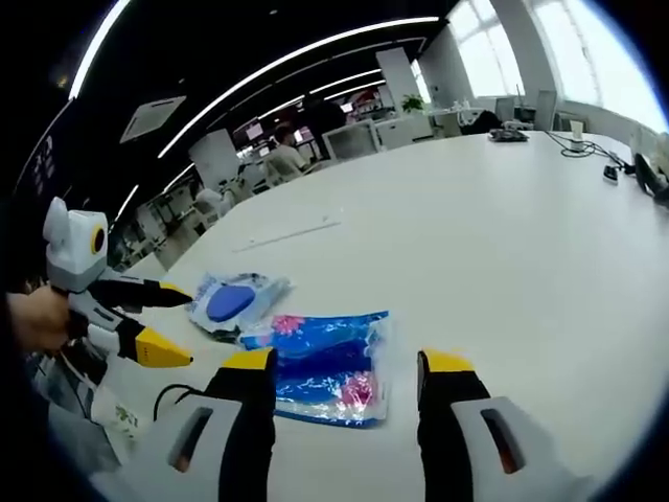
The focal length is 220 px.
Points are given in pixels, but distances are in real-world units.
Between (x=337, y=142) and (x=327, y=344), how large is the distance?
1.833 meters

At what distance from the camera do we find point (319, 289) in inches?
10.93

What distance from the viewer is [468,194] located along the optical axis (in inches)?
13.38

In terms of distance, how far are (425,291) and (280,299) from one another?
0.611ft

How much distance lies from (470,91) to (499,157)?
404.7 cm

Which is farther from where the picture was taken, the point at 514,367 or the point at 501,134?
the point at 501,134

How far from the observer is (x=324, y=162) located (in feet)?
7.682

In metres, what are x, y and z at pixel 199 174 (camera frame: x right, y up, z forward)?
(-3.707, 2.069, 4.489)

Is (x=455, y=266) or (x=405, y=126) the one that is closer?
(x=455, y=266)

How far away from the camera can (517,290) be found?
0.164 meters

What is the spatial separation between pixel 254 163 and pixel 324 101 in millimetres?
1517

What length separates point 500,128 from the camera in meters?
1.503

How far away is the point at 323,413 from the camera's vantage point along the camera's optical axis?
13.8 centimetres

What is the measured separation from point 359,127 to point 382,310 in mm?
1771

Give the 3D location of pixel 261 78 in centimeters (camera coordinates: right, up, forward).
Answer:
(-179.2, 383.6, 342.1)

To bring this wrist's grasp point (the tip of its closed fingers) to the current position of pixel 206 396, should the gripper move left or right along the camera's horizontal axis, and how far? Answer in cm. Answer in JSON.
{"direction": "left", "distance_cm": 6.3}

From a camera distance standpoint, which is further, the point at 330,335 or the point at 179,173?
the point at 179,173

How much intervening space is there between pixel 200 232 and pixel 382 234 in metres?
5.252

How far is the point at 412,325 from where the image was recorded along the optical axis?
0.616ft

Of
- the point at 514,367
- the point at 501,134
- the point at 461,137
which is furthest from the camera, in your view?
the point at 461,137

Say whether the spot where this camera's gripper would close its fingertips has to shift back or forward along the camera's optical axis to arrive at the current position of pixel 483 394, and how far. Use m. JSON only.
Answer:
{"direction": "back", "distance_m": 0.074}

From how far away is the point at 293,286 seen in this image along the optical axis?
303 mm

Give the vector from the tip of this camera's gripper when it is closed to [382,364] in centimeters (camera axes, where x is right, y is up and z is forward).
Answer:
(1.7, -2.7, 2.3)

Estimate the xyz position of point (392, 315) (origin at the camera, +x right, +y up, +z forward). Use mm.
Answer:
(47, -59, 206)

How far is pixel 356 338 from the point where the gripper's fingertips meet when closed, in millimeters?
20

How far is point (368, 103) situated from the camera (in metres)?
4.739

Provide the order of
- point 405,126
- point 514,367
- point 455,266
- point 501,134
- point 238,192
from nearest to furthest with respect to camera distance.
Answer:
1. point 514,367
2. point 455,266
3. point 501,134
4. point 405,126
5. point 238,192
